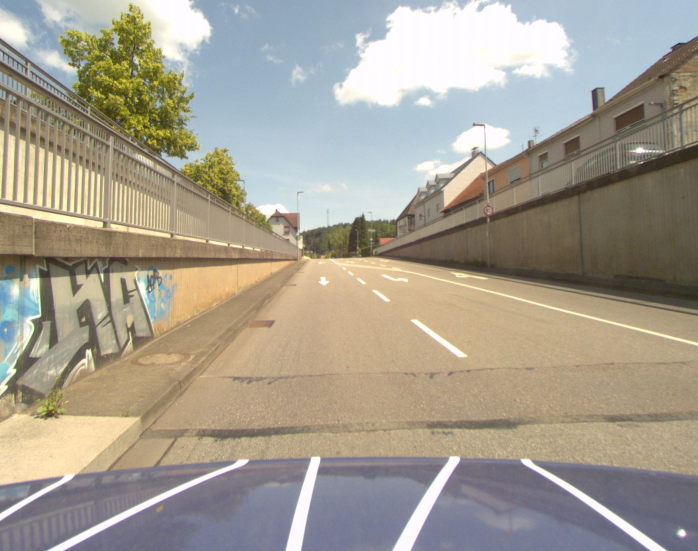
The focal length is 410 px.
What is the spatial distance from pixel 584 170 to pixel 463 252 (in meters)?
13.3

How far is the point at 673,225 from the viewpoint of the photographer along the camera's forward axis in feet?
40.3

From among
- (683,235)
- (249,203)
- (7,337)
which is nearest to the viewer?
(7,337)

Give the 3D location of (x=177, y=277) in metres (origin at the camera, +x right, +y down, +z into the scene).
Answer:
(-3.23, 0.03, 7.44)

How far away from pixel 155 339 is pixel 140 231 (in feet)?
5.75

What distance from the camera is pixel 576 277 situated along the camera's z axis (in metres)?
16.5

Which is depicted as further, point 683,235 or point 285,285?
point 285,285

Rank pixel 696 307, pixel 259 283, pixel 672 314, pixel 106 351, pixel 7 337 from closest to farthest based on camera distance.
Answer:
pixel 7 337 → pixel 106 351 → pixel 672 314 → pixel 696 307 → pixel 259 283

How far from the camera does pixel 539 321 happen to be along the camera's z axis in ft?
28.9

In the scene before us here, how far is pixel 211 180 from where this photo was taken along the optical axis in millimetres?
30978

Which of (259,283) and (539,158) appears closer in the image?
(259,283)

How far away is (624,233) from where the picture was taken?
14.1m

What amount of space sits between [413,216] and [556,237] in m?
53.9

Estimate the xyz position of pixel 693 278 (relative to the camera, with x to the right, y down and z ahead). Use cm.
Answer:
(907, 4, 1176)

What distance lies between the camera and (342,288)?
16779 mm

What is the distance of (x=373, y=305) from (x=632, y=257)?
8.60 meters

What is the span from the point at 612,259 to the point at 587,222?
1.81m

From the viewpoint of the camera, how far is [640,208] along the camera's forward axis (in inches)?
527

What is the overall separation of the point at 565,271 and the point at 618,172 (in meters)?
4.66

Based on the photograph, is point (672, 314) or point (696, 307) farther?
point (696, 307)

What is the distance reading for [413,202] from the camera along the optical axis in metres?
73.5

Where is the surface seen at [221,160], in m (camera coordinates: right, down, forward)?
(-10.65, -9.51, 32.73)

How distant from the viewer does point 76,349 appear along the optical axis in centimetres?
430
